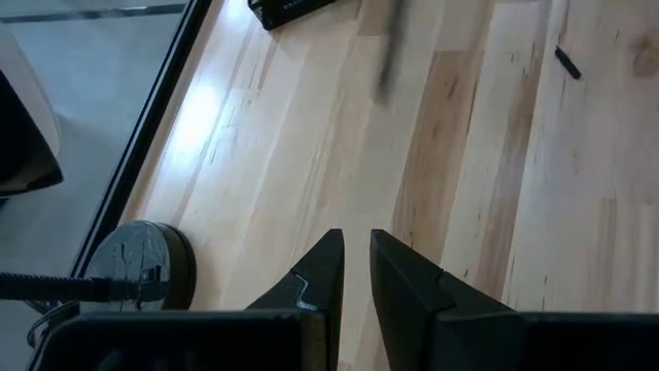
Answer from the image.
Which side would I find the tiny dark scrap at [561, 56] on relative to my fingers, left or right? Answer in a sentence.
Relative to my fingers, the tiny dark scrap at [561, 56] is on my right.
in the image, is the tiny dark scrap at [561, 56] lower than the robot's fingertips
No.
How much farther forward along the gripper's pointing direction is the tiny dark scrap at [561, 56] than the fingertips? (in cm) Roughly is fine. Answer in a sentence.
Projected onto the approach axis, the distance from the fingertips to the tiny dark scrap at [561, 56] comes to 18cm.
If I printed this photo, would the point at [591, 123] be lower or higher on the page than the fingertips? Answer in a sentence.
In the photo, the point at [591, 123] appears higher than the fingertips.
